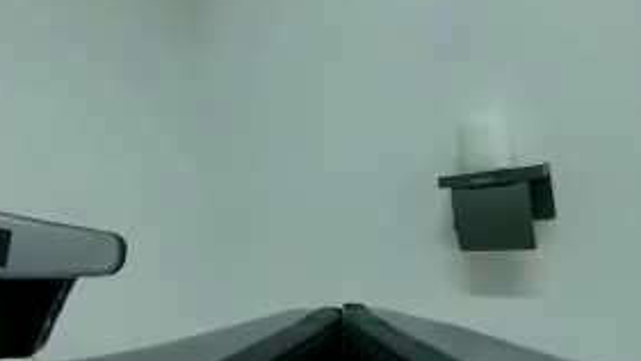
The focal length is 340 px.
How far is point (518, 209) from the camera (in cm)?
50.0
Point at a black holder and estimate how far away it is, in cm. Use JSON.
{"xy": [496, 209], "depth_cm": 52.2}
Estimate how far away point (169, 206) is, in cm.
111.3
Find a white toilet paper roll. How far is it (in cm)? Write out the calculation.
Pixel: (482, 142)
Edges: (483, 110), (483, 170)
Size in the image = 170 - 110 = 60 px
Real size: about 9.9 cm
Distance from the camera = focal length * real size / size in the image = 340 * 9.9 / 60 = 56.1 cm
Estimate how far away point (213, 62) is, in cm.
123.9
